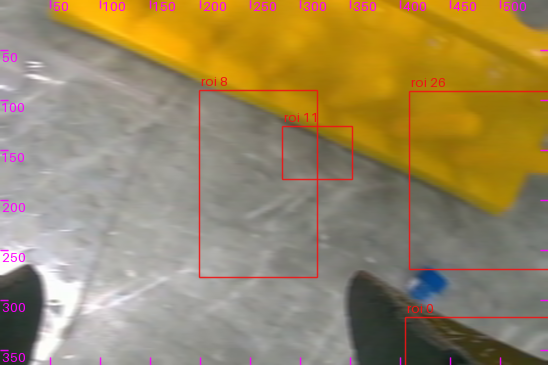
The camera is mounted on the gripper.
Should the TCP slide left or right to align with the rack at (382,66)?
right
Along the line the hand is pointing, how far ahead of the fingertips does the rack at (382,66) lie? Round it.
~12 centimetres
